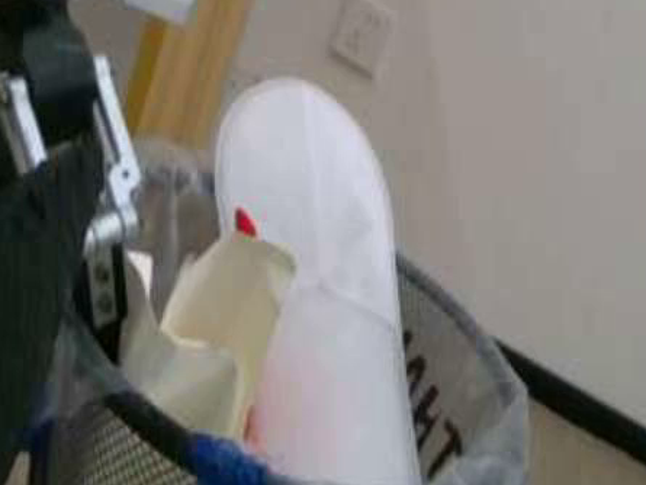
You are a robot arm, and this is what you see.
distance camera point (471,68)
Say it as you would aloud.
one hundred twenty-one centimetres
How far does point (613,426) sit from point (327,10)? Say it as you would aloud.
seventy-six centimetres
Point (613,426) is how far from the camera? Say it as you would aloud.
one hundred twenty-eight centimetres
